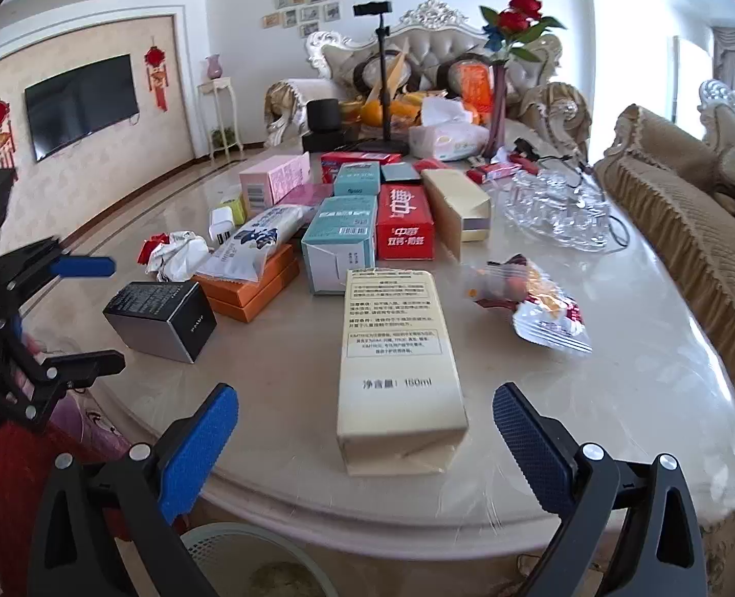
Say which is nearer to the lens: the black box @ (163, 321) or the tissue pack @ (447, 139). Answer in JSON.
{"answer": "black box"}
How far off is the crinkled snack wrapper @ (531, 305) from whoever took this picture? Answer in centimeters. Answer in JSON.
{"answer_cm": 15.0}
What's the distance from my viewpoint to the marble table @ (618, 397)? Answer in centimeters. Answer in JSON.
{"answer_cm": 14.1}
